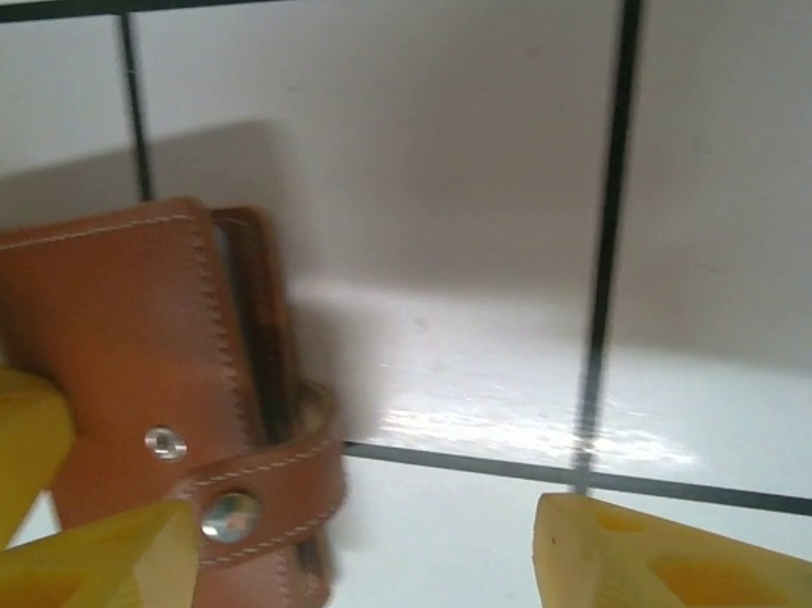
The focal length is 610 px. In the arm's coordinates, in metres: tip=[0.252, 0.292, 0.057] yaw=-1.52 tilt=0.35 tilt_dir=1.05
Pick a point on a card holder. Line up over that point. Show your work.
Card holder: pixel (147, 307)
Spot straight below the gripper: (420, 405)
Gap right in the image ~ -0.052 m
Gap up in the image ~ 0.026 m
Image right, in the arm's axes = (cos(yaw), sin(yaw)) = (cos(-1.52), sin(-1.52)) = (0.051, -0.999)
Image up, in the arm's axes = (-sin(yaw), cos(yaw)) = (0.999, 0.051)
Move = gap right * image right + gap up * image up = -0.052 * (0.051, -0.999) + 0.026 * (0.999, 0.051) = (0.023, 0.053) m
New position = tip + move = (0.252, 0.292) + (0.023, 0.053) = (0.275, 0.345) m
Length of the move = sqrt(0.023**2 + 0.053**2) = 0.058 m
Lined up before the move (within 0.02 m)? 0.058 >= 0.02, so no
